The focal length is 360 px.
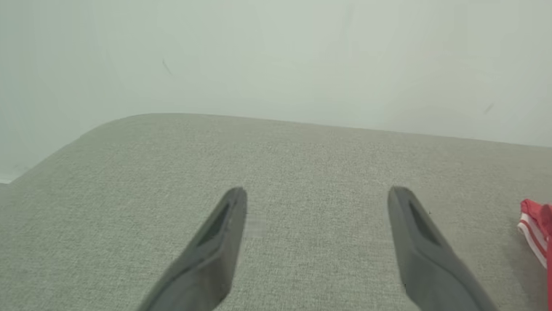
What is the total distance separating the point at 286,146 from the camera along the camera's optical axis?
0.411m

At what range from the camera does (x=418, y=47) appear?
574 millimetres

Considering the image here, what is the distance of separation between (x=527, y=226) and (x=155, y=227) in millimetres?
297

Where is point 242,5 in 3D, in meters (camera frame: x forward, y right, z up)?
(0.598, -0.054, 0.247)

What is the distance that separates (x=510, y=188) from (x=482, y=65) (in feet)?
1.066

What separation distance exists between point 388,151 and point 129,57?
1.681ft

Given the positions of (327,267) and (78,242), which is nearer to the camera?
(327,267)

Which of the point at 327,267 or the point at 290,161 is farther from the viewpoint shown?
the point at 290,161

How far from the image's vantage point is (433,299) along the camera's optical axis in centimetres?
7.4

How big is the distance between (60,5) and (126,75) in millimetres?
157

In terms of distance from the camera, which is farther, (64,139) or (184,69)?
(64,139)

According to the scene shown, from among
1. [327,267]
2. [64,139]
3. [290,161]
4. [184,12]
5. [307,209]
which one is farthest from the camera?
[64,139]

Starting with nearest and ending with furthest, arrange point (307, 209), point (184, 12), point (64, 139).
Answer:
point (307, 209)
point (184, 12)
point (64, 139)

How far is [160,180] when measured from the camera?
0.356 metres

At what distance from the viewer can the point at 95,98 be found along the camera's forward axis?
722mm

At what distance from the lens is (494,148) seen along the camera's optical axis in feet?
1.374

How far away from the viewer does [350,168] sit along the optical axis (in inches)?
14.15

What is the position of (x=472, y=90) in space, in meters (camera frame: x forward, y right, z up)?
(0.588, 0.342, 0.113)

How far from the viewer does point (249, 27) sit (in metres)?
0.611

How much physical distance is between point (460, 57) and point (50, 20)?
0.722 meters

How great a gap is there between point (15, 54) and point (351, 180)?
708 mm

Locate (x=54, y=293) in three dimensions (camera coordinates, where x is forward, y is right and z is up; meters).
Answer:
(0.243, -0.146, -0.091)

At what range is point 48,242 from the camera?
28.6cm
